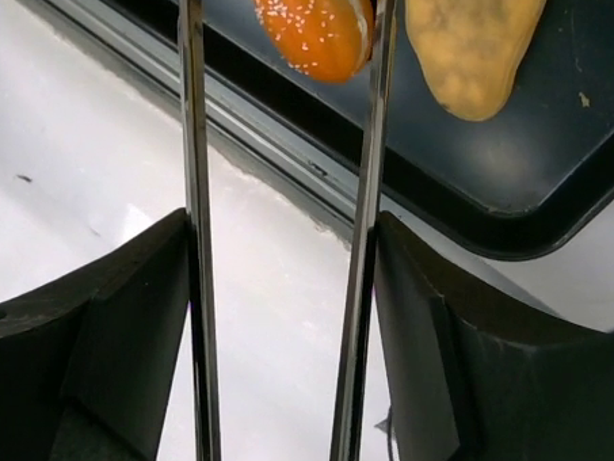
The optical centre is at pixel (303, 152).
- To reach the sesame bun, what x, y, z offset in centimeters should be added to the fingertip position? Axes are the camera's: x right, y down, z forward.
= (1.1, -8.6, 10.0)
